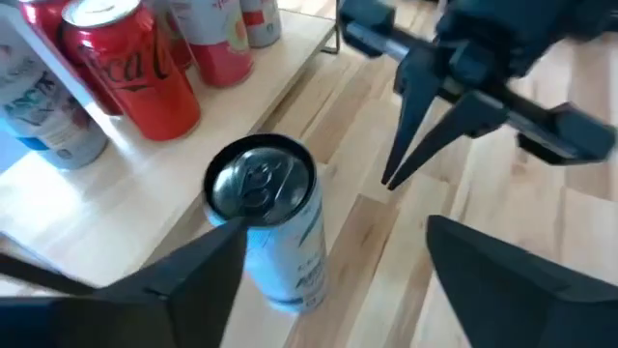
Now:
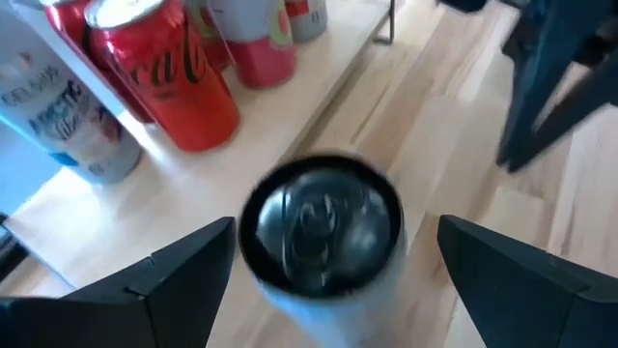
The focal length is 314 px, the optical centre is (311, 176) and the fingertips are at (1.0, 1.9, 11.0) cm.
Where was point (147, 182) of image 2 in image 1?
[113, 167]
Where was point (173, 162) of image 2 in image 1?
[137, 150]
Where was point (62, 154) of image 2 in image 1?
[32, 138]
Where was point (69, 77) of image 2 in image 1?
[43, 68]
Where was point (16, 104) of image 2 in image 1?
out of view
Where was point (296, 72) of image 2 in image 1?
[252, 74]
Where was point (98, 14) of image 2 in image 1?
[75, 14]
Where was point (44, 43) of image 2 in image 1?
[21, 37]
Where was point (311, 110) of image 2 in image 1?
[264, 107]
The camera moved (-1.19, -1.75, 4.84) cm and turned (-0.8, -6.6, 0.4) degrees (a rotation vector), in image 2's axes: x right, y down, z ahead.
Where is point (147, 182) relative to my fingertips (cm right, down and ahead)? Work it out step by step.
Match in image 1: (113, 167)
Lens distortion: small
Without the rotation = (113, 167) rotated by (0.8, 6.6, -0.4) degrees = (160, 164)
Shift in y = 164 - 182 = -18 px
Pixels from centre = 164 - 176 = -12 px
Depth = (focal length * move down - pixels from centre * move ahead) / shift = (314 * (-1.75) - (-12) * 4.84) / (-18) = (-549.5 - (-58.08)) / (-18) = -491.42 / (-18) = 27.3 cm
Right of the camera = (x - centre x) * depth / focal length = (147 - 311) * 27.3 / 314 = -14.3 cm
Down from the camera = (y - centre y) * depth / focal length = (182 - 176) * 27.3 / 314 = 0.5 cm
Offset = (right, down, depth) - fingertips = (-14.3, 0.5, 27.3) - (1.0, 1.9, 11.0) = (-15.3, -1.4, 16.3) cm
Between the fingers? no
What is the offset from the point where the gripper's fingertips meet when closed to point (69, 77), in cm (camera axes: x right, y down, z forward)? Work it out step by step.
Match in image 1: (43, 68)
Lens distortion: small
Without the rotation = (43, 68) rotated by (0.8, 6.6, -0.4) degrees = (98, 74)
Shift in x = 98 - 69 = 29 px
Pixels from centre = 98 - 311 = -213 px
Depth = (focal length * move right - pixels from centre * move ahead) / shift = (314 * (-1.19) - (-213) * 4.84) / 29 = (-373.66 - (-1030.92)) / 29 = 657.26 / 29 = 22.7 cm
Right of the camera ~ -17.8 cm
Down from the camera ~ -7.2 cm
Offset = (right, down, depth) - fingertips = (-17.8, -7.2, 22.7) - (1.0, 1.9, 11.0) = (-18.8, -9.1, 11.7) cm
Between the fingers? no
